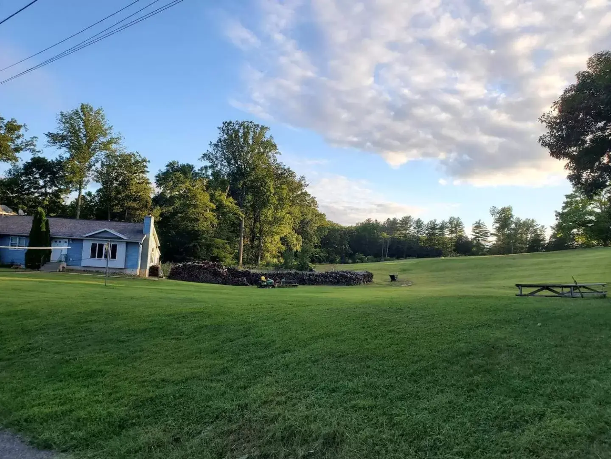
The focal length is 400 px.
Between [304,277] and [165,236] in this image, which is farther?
[165,236]

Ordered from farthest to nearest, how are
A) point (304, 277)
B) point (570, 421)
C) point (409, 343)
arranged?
point (304, 277) > point (409, 343) > point (570, 421)

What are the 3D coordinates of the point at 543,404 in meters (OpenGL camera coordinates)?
(2.70, -1.98, -4.57)

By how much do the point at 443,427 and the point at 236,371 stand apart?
3340mm

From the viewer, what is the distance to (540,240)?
79.1 metres

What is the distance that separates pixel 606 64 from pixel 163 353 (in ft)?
46.3

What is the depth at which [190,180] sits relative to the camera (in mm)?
48906

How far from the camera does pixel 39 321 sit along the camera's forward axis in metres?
10.2

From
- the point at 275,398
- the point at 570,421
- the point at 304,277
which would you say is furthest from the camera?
the point at 304,277

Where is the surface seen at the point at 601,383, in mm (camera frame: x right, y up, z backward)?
(3660, -1905, -4977)

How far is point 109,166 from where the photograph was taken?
1975 inches

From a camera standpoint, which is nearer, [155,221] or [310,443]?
[310,443]

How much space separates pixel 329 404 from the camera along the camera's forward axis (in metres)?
5.12

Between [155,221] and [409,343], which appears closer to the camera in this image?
[409,343]

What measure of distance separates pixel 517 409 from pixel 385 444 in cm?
160

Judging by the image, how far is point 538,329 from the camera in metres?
7.54

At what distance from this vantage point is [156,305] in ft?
39.4

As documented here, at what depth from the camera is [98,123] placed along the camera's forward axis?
50.0 meters

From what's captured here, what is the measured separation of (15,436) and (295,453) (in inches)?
143

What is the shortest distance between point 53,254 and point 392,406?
35745 millimetres

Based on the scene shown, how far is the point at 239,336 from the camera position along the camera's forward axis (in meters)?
8.33

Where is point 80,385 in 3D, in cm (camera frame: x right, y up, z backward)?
(-363, -251, -649)

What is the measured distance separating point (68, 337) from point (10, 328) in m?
2.00
